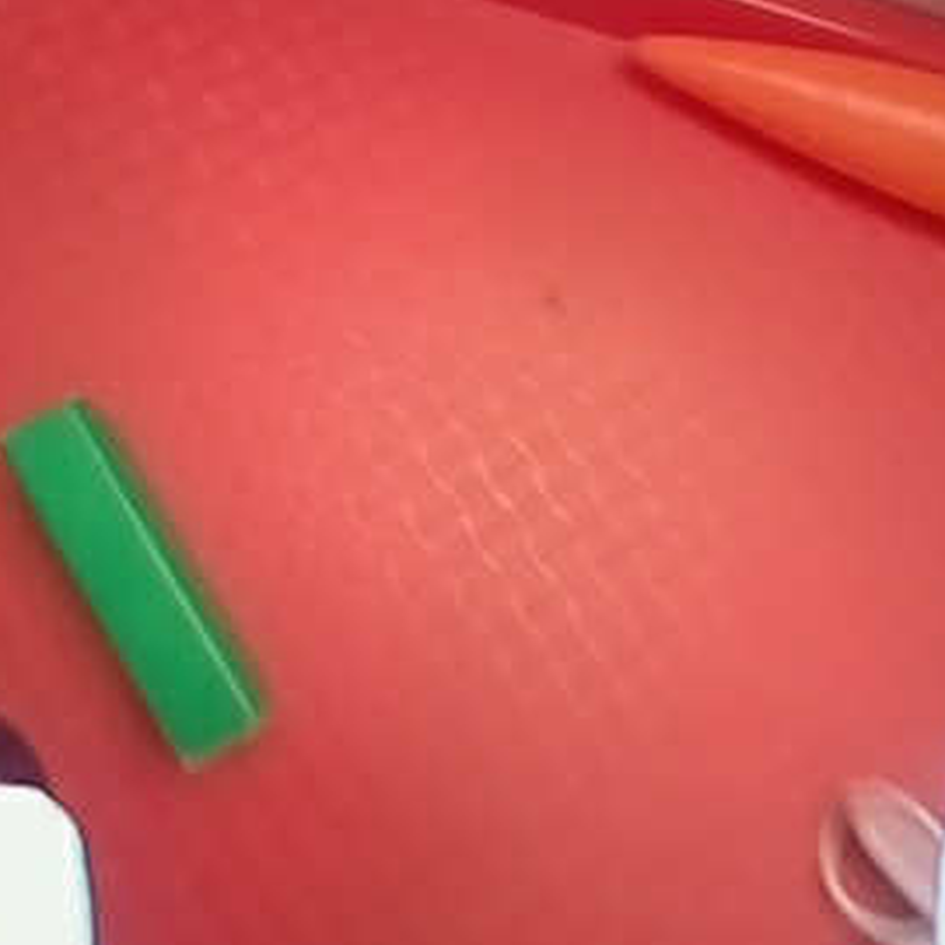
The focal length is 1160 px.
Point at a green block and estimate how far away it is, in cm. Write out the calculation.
Position in the image: (99, 512)
Edge pixels: (42, 415), (231, 742)
Apparent size = √((231 − 42)² + (742 − 415)²) = 378 px
True size ≈ 6.2 cm
Depth = focal length × true size / apparent size = 1160 × 6.2 / 378 = 19.0 cm
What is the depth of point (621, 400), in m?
0.231
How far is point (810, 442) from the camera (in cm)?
23.6
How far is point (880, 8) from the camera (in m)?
0.241
